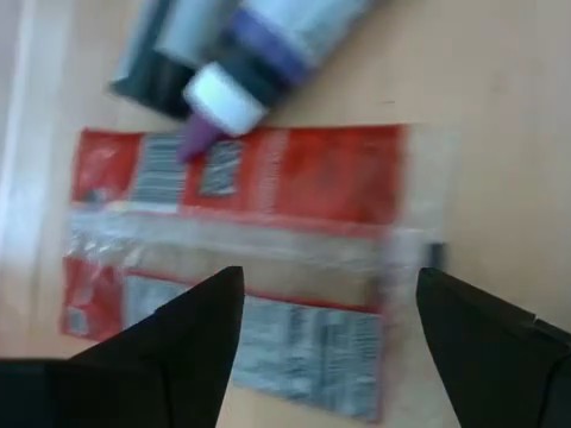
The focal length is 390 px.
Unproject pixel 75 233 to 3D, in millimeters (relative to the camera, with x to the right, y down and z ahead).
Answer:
(-114, 11, 210)

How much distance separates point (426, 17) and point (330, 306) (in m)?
0.117

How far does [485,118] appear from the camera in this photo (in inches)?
5.25

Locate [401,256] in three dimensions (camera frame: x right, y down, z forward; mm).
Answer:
(43, 15, 140)

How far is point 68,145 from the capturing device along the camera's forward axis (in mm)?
221

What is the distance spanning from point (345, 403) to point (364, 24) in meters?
0.148

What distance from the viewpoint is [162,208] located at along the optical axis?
0.604 ft

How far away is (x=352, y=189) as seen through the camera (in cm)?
14.9

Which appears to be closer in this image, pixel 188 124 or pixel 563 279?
pixel 563 279

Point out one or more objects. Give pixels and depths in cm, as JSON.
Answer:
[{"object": "red packet", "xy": [243, 238], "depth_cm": 16.7}]

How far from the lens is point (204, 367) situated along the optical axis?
7.4 cm

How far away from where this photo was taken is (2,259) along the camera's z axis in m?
0.233

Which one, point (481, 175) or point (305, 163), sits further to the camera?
point (305, 163)

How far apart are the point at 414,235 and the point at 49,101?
224mm

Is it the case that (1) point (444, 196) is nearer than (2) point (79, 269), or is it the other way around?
(1) point (444, 196)

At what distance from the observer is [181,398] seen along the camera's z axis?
6.5 cm

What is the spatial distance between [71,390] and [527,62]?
0.156 m

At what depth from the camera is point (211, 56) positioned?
146mm
